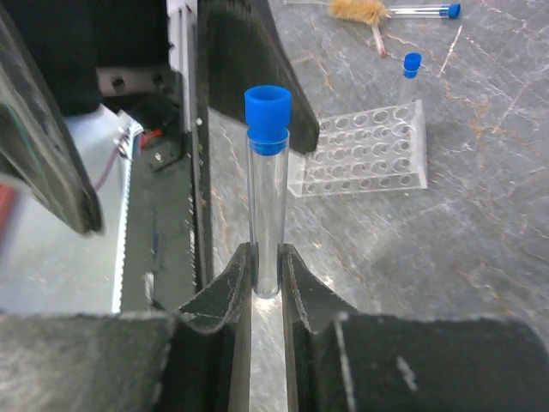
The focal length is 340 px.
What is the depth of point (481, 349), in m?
0.032
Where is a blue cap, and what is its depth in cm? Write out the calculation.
Position in the image: (268, 103)
Edges: (268, 85), (268, 155)
Size in the image = 155 - 85 = 70 px
Real size ≈ 1.9 cm
Depth = focal length × real size / size in the image = 340 × 1.9 / 70 = 9.2 cm
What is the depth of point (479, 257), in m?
0.262
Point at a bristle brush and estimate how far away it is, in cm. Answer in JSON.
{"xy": [369, 12], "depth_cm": 40.4}
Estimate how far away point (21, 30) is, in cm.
11.3
